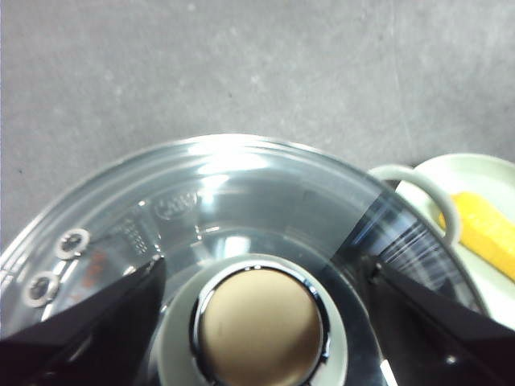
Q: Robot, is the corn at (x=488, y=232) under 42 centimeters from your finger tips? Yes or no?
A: Yes.
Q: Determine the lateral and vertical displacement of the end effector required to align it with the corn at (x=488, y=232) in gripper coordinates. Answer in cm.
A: 19.6 right and 7.2 down
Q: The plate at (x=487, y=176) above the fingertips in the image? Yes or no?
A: Yes.
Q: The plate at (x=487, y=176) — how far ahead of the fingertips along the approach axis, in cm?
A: 25.0
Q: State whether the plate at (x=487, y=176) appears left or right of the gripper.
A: right
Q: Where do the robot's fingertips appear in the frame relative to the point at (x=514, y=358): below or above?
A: Above.
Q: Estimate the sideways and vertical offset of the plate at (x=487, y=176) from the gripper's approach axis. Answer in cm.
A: 23.3 right and 4.6 down
